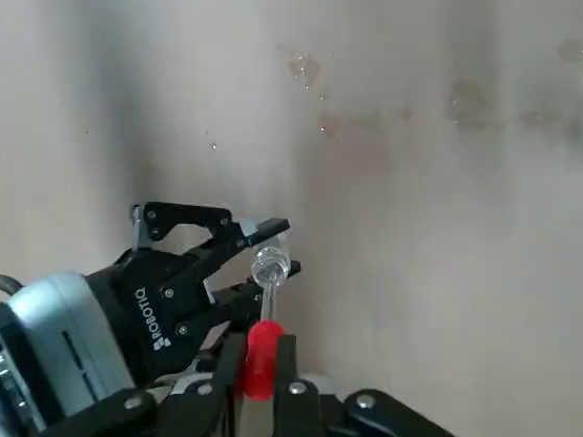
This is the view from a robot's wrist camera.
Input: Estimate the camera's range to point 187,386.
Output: Around 10.9 centimeters.
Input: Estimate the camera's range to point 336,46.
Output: Around 36.4 centimeters.
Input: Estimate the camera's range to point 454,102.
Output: Around 34.4 centimeters.
